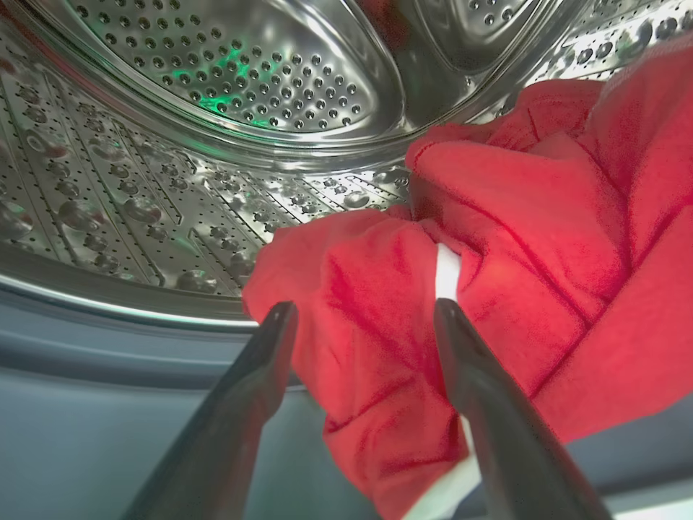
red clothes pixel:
(554, 216)
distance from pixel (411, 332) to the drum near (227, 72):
13 in
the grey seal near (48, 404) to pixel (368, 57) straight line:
14 in
